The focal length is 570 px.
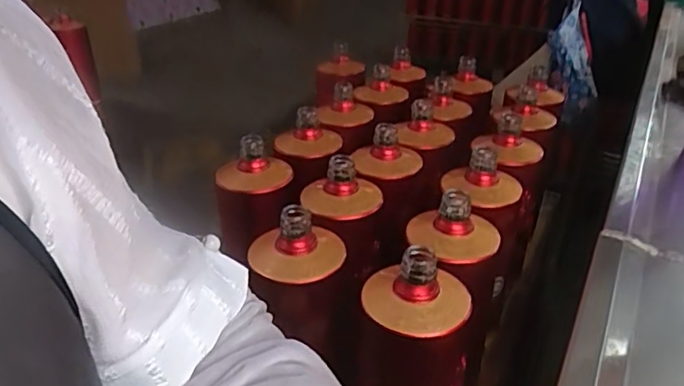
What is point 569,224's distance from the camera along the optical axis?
1478mm

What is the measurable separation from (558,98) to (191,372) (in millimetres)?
652

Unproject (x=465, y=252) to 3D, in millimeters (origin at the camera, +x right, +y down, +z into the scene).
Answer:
(102, 49, 469)

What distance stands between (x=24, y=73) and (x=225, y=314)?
160 mm

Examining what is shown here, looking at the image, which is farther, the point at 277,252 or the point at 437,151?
the point at 437,151

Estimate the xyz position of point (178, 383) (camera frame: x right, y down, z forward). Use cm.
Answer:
(-8.6, 10.0, 29.9)

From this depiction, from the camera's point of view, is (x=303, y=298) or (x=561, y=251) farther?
(x=561, y=251)

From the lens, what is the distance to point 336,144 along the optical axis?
667 mm

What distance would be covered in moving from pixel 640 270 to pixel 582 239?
963mm

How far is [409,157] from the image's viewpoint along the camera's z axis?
2.043 feet

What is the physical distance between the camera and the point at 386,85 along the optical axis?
79.9 centimetres

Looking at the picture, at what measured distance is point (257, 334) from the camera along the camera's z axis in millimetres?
325

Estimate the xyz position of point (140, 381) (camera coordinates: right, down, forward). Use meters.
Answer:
(-0.100, 0.094, 0.284)

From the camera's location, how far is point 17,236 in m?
0.200

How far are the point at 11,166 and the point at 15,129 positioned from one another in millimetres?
14

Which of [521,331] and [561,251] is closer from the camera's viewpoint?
[521,331]

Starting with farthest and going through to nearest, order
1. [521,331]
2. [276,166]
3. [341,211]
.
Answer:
1. [521,331]
2. [276,166]
3. [341,211]

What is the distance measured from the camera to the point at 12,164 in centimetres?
20.1

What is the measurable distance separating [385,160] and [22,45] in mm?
426

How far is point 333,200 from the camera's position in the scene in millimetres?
545

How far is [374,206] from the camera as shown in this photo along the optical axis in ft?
1.786

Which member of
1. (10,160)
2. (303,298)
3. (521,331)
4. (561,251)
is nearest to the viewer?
(10,160)

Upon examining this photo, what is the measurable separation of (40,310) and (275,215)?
38.5cm
